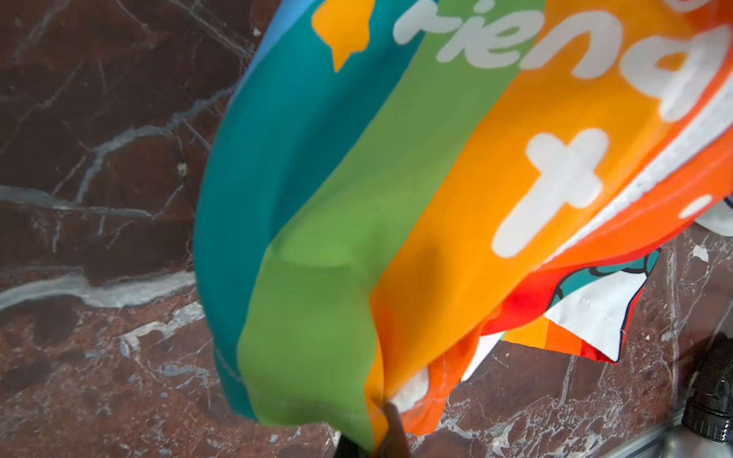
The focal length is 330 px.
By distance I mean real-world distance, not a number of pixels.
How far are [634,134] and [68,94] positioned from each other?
0.170m

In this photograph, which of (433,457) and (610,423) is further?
(610,423)

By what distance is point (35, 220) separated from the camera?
0.386 feet

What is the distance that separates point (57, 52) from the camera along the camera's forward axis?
0.112 m

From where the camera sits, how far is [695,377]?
11.47 inches

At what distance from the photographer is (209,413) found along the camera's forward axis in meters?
0.153

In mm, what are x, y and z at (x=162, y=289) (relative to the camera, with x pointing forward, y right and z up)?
(136, -86, -24)

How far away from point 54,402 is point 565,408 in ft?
1.012

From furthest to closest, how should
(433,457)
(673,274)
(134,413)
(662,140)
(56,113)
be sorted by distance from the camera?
(673,274)
(433,457)
(134,413)
(56,113)
(662,140)

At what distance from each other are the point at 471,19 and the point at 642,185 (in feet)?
0.221

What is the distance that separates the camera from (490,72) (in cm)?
9.1

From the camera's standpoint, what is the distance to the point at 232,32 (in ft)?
0.422

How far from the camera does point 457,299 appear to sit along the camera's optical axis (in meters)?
0.079

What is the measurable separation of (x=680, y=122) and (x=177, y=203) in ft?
0.521

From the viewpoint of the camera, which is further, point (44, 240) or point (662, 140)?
point (44, 240)

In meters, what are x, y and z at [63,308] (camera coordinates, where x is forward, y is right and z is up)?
(0.125, -0.118, -0.029)

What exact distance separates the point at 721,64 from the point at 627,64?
18 millimetres

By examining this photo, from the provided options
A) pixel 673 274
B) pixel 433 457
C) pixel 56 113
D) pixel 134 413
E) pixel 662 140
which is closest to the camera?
pixel 662 140

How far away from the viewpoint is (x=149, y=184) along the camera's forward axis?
12.8 cm

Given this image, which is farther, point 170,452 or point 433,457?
point 433,457

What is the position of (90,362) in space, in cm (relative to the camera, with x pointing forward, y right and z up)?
(13.2, -11.3, -5.1)

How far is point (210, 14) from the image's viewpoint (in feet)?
0.411

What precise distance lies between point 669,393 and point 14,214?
1.524ft
